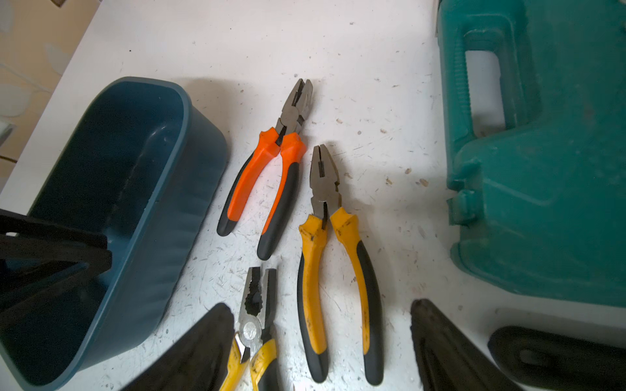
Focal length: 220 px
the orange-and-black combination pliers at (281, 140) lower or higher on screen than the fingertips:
higher
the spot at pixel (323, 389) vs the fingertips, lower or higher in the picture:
lower
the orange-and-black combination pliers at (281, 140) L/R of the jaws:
left
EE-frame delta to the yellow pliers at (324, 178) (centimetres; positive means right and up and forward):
+0.5, +1.6, +10.6
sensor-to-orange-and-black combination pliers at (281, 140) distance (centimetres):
21.7
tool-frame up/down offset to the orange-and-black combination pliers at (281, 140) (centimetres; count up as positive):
+3.3
